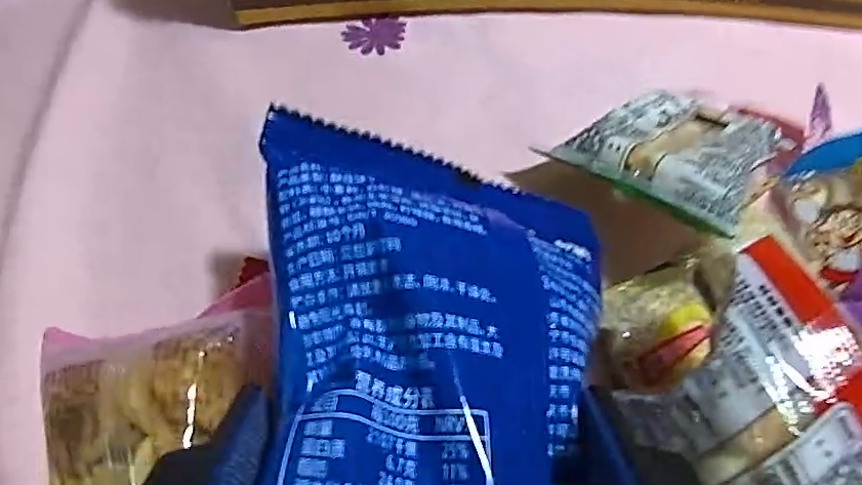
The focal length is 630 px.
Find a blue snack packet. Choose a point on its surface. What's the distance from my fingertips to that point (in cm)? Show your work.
Where the fingertips would meet: pixel (418, 398), depth ≈ 13.1 cm
Blue snack packet: pixel (422, 340), depth ≈ 10.8 cm
Ahead = object depth − fingertip depth = 10.8 − 13.1 = -2.3 cm
Right of the fingertips ≈ 0.1 cm
Down from the fingertips ≈ -1.6 cm
Distance = √(ahead² + right² + down²) = √((-2.3)² + 0.1² + (-1.6)²) = 2.8 cm
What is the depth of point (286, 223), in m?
0.12
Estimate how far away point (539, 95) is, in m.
0.23
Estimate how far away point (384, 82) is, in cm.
23.5
